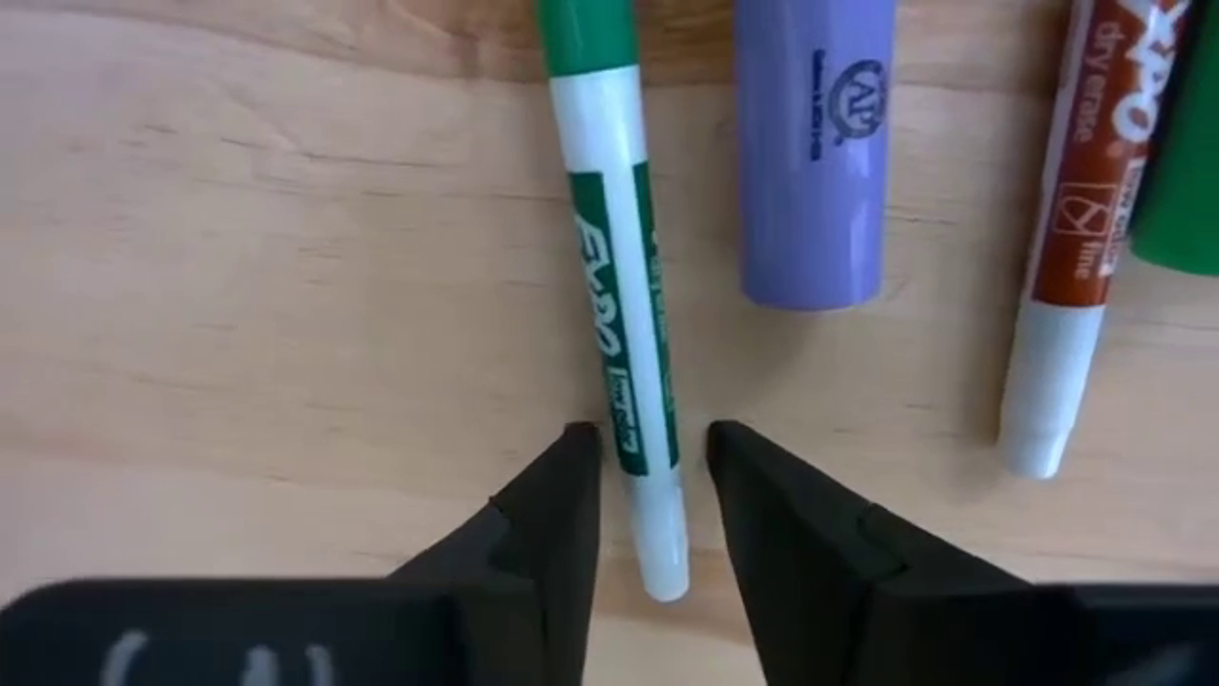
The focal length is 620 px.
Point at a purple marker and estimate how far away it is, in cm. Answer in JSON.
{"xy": [814, 44], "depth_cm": 6.1}
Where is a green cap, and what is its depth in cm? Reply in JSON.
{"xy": [1174, 241], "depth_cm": 7.8}
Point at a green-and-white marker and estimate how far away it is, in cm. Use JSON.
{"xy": [599, 115], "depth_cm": 6.7}
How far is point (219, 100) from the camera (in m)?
0.07
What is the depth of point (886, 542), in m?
0.07
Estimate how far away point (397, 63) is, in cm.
7.1
